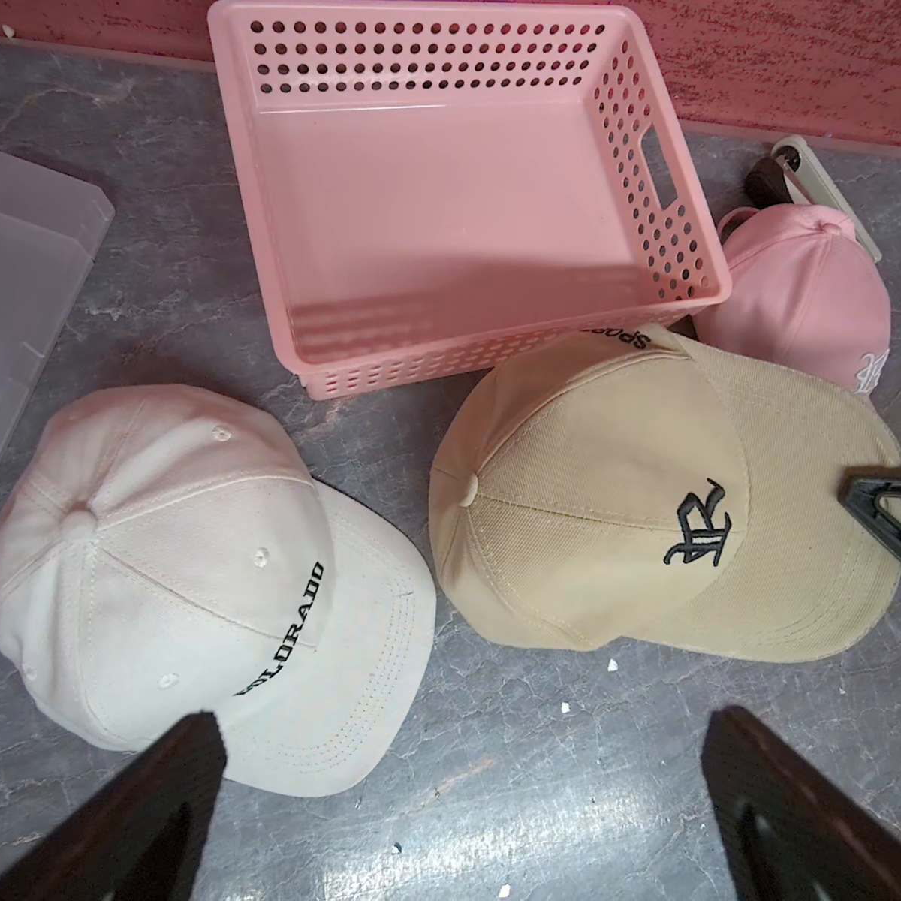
### How far does the hand have to reach forward to get level with the soft pink cap at (803,305)?
334 millimetres

### What up/down adjustment of the end effector, in its own frame, centers it on the soft pink cap at (803,305)?
Up by 3 millimetres

### What is the lateral distance, with direction, from the gripper tips to the soft pink cap at (803,305)?
Right by 263 millimetres

